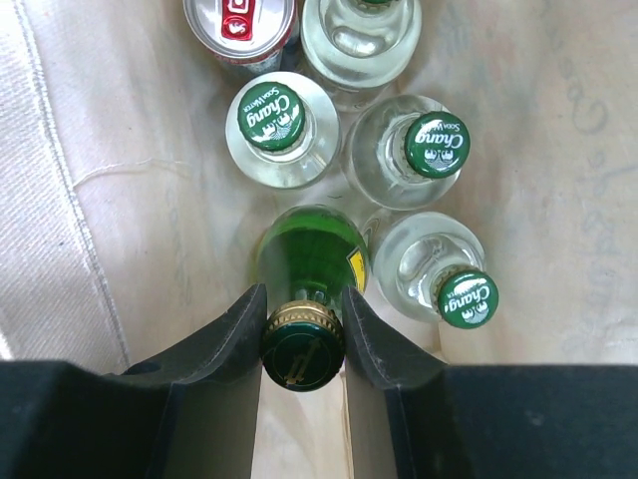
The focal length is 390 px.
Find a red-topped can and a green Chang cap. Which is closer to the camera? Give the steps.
Red-topped can: pixel (249, 34), depth ≈ 18.3 cm
Green Chang cap: pixel (437, 139), depth ≈ 15.7 cm
Compare the depths: 15.7 < 18.3
Closer to the camera: green Chang cap
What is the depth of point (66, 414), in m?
0.03
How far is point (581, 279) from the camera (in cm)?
16.8
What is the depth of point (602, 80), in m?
0.12
